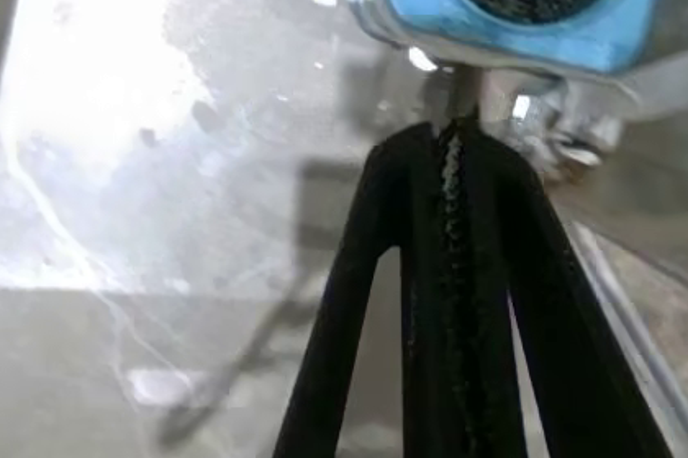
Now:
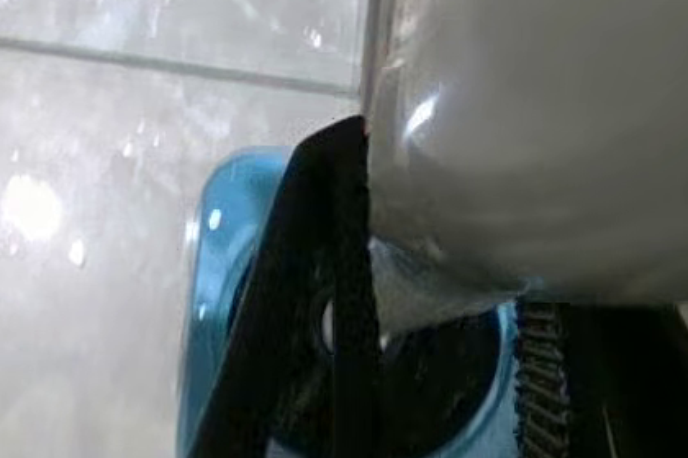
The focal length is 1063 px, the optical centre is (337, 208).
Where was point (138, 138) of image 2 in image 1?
out of view
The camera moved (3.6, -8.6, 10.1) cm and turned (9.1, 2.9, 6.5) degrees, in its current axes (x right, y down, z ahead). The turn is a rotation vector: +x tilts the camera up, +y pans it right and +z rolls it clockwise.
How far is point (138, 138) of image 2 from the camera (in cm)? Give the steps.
Match in image 1: out of view, so can't triangulate
Depth ~ 45.2 cm
